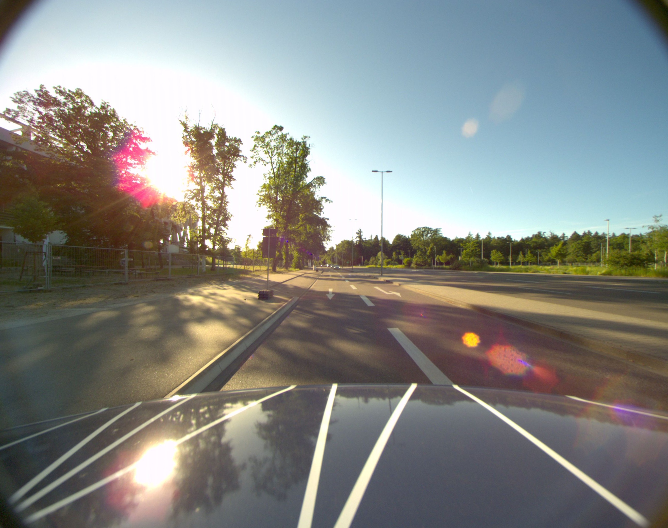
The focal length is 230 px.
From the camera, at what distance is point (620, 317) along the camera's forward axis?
6.48 metres

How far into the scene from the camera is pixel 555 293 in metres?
11.2

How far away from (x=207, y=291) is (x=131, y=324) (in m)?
7.01

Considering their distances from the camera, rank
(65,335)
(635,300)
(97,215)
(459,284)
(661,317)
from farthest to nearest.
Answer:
(97,215) → (459,284) → (635,300) → (661,317) → (65,335)

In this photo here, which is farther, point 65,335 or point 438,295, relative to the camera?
point 438,295

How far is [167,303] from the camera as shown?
9008 mm

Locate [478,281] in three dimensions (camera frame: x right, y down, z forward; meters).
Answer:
(11.64, 1.17, 19.02)

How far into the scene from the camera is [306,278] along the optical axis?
2642 centimetres

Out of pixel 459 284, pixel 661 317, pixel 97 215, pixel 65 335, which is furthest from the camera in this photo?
pixel 97 215

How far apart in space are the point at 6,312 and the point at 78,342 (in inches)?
199

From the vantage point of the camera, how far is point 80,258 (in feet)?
74.3

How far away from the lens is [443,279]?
21.9 meters

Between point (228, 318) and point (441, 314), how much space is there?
6.47 meters

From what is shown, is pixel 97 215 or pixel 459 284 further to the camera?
pixel 97 215

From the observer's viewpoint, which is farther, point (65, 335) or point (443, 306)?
point (443, 306)

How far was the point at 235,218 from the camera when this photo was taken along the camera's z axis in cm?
3218

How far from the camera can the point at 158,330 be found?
5.42 m

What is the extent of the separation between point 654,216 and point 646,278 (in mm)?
26295

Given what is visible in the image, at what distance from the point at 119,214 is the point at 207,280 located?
15577 mm

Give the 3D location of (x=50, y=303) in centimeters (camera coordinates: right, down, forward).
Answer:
(-989, 128, 815)

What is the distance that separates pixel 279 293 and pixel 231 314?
18.9 feet

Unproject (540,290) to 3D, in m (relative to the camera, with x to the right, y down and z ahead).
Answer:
(11.12, 1.28, 12.74)

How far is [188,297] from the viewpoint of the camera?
10611 millimetres
